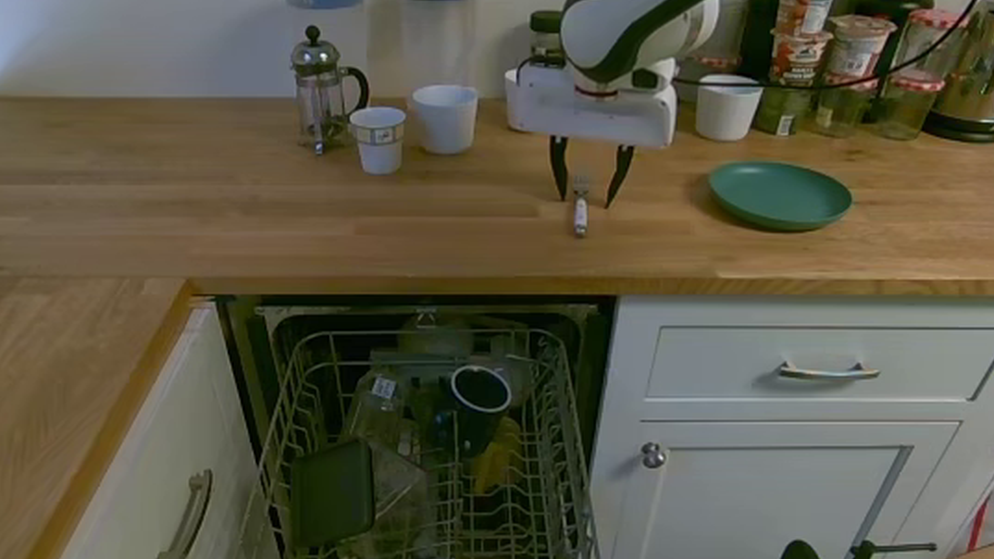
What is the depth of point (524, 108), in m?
0.944
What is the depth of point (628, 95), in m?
0.876
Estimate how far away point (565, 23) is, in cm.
73.6
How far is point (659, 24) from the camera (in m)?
0.675
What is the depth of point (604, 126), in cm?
92.3
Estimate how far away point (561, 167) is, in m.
0.988
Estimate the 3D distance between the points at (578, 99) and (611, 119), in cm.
4.9
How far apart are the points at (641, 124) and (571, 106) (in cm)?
9.1
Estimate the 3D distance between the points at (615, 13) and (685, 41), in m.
0.111
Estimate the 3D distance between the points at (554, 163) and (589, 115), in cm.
8.8
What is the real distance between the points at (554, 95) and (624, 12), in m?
0.240
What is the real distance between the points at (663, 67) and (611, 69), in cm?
16.8
